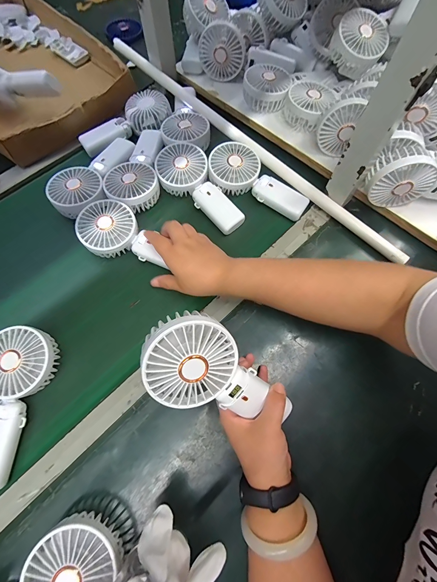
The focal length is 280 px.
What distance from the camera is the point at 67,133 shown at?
50.4 centimetres

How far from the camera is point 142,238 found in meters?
0.425

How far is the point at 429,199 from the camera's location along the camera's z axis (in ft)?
1.449

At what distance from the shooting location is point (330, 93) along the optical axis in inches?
19.26

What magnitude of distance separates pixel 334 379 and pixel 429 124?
389mm

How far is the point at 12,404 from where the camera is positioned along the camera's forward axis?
0.343 m

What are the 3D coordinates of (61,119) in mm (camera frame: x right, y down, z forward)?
(-276, -302, 488)

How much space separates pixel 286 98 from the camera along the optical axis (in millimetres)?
486

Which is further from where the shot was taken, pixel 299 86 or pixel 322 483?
pixel 299 86

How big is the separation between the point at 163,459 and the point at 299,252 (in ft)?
1.134

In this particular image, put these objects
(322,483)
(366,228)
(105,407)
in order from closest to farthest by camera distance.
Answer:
(322,483), (105,407), (366,228)

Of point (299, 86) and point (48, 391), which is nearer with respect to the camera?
point (48, 391)

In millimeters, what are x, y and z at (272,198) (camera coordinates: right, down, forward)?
(90, -155, 463)

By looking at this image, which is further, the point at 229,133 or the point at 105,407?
the point at 229,133

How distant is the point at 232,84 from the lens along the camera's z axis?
553 mm

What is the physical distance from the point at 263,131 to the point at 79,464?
1.957 ft

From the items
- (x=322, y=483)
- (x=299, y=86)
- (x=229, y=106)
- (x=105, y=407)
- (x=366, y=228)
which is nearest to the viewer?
(x=322, y=483)

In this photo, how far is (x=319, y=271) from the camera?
331 millimetres

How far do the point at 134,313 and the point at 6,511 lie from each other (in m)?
0.270

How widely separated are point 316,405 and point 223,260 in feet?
0.737

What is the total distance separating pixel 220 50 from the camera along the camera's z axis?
0.511 metres

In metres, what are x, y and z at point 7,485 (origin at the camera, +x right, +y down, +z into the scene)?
(-0.249, 0.229, 0.327)

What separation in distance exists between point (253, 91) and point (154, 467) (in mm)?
607
